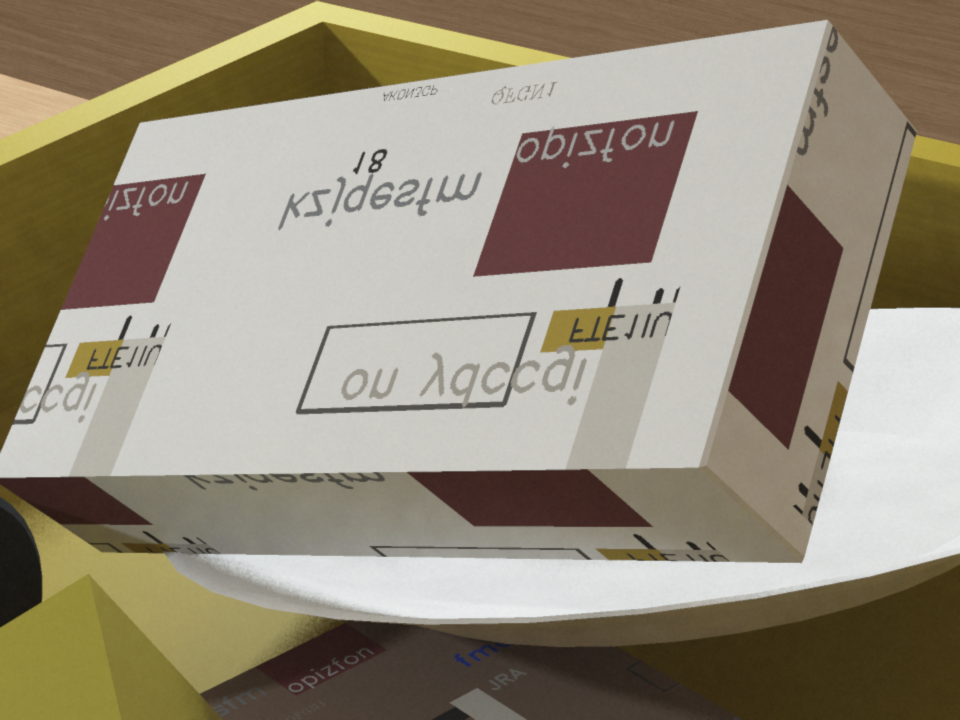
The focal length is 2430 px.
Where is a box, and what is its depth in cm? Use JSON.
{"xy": [479, 314], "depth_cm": 44.7}
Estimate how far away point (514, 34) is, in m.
2.94
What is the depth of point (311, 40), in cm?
76.1
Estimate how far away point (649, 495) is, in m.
0.41
